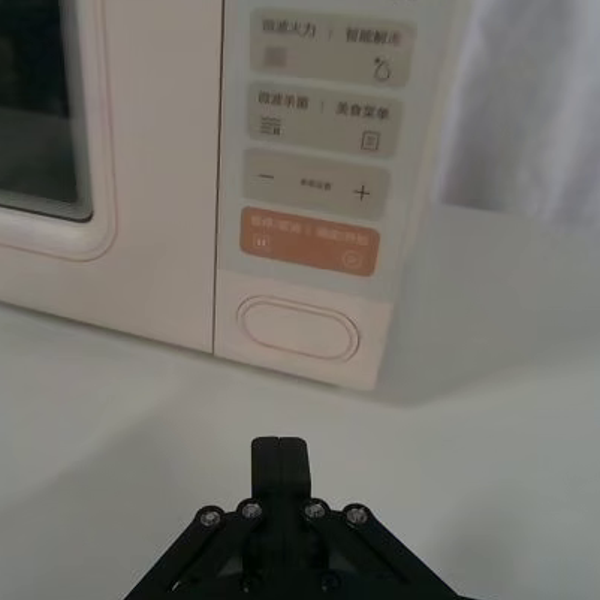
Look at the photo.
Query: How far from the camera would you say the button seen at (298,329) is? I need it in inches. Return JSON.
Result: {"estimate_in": 10.7}
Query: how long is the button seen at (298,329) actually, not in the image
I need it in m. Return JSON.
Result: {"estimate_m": 0.057}
